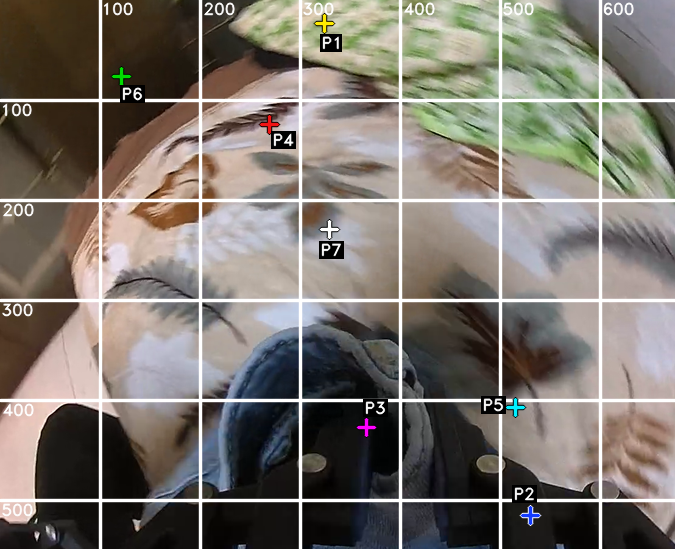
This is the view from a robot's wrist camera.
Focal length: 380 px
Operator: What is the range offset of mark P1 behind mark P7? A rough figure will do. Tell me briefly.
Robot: Depth difference is 7 centimetres.
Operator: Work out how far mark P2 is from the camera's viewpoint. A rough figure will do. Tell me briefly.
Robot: The camera is 5 centimetres from mark P2.
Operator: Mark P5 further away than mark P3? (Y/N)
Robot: Y
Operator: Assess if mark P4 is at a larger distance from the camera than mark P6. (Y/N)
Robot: N
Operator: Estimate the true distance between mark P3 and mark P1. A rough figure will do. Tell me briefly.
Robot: I get 52 centimetres.
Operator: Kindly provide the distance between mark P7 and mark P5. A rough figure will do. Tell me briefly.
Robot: Approximately 23 centimetres.
